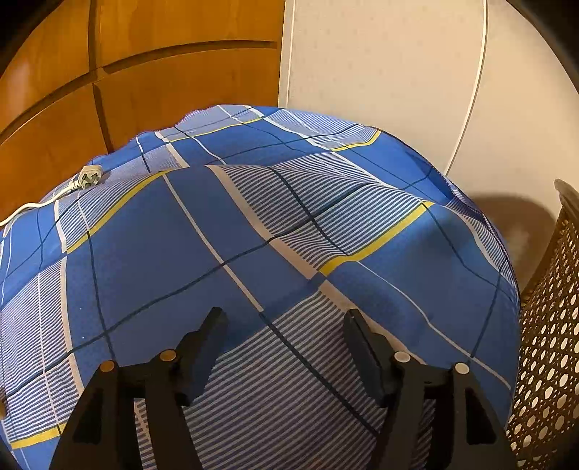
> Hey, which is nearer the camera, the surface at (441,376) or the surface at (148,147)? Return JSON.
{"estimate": "surface at (441,376)"}
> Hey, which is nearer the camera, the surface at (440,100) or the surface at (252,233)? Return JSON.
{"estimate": "surface at (252,233)"}
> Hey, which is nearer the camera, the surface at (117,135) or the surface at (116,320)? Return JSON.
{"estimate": "surface at (116,320)"}
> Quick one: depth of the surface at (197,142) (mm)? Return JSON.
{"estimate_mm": 272}
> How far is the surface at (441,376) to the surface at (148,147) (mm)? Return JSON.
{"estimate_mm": 403}
